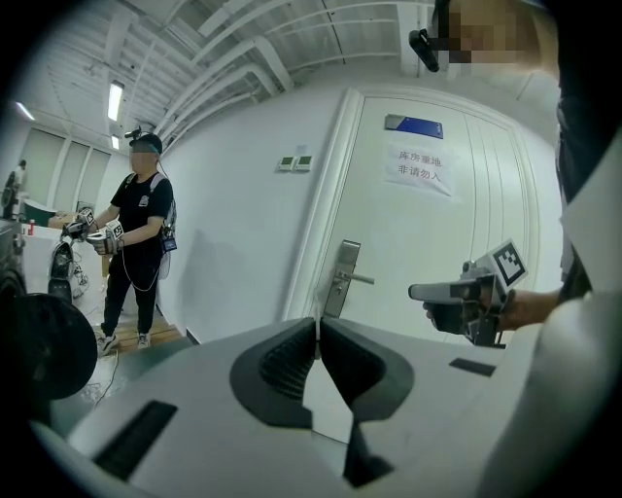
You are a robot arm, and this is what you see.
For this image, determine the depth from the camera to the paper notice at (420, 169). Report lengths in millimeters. The paper notice at (420, 169) sits about 502 millimeters away.
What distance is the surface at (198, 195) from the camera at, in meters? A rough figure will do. 1.09 meters, roughly.
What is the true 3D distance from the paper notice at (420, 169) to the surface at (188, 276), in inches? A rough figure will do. Best guess: 67 inches.
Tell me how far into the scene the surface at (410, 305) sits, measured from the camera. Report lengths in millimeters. 474 millimeters.
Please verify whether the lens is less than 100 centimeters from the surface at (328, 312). yes
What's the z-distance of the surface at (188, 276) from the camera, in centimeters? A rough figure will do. The depth is 102 centimeters.
